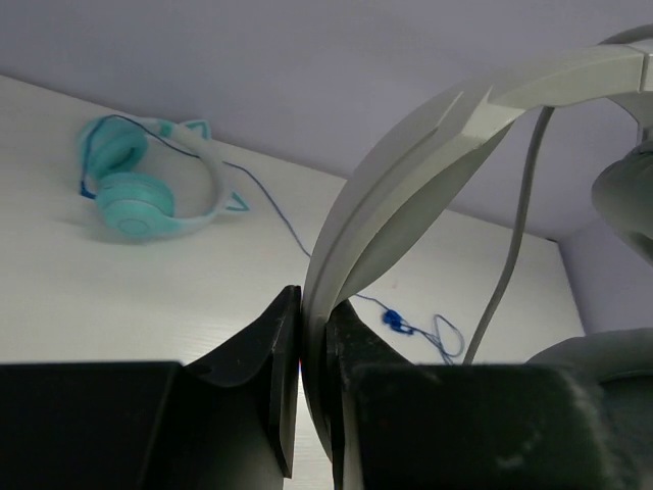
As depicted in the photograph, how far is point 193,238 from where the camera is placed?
54.1 cm

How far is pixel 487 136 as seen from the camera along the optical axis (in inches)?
3.64

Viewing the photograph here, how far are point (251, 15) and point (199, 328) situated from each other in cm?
37.9

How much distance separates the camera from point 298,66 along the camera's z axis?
20.66 inches

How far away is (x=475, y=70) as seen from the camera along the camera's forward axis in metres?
0.529

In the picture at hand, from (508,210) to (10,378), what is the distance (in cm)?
87.7

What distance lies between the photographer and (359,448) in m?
0.031

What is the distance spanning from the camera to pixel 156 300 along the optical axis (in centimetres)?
48.4

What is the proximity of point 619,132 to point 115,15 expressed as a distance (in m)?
0.735

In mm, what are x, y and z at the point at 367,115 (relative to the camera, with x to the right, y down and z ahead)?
(57, -202, 598)

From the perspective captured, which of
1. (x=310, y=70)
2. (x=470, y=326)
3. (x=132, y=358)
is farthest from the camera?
(x=470, y=326)

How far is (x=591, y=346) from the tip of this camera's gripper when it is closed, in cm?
15.4

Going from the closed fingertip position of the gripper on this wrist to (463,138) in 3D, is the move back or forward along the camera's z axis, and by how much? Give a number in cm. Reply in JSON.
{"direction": "back", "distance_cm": 5.8}

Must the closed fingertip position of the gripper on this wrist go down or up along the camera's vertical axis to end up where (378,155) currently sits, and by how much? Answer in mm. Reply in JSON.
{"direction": "up", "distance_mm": 42}

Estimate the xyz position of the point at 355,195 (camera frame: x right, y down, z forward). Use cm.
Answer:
(0.7, -1.5, 10.6)

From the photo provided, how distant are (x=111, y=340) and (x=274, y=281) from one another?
214mm

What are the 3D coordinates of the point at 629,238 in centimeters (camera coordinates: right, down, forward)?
(9.8, -0.4, 13.0)

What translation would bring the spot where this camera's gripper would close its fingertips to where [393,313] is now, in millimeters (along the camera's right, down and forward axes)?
(104, 81, 466)

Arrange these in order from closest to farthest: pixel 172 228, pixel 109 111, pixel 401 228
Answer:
pixel 401 228
pixel 172 228
pixel 109 111

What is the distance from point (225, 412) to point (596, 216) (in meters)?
0.977

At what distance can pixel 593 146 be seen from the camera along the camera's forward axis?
65.2 centimetres

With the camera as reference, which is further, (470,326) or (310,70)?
(470,326)

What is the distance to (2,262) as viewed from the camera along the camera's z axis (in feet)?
1.420

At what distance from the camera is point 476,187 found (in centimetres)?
74.6

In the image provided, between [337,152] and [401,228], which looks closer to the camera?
[401,228]

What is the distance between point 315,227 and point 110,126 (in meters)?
0.310

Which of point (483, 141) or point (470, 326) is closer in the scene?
point (483, 141)
